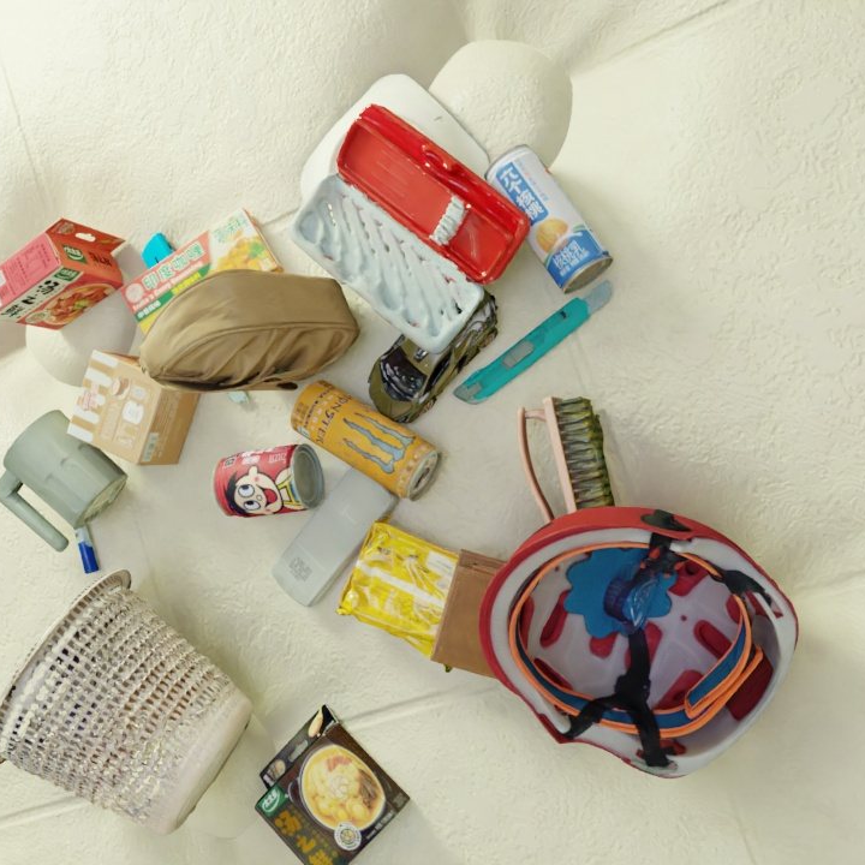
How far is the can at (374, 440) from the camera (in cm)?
105.2
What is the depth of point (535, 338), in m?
1.008
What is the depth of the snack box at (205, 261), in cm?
113.0
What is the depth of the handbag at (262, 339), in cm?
102.6
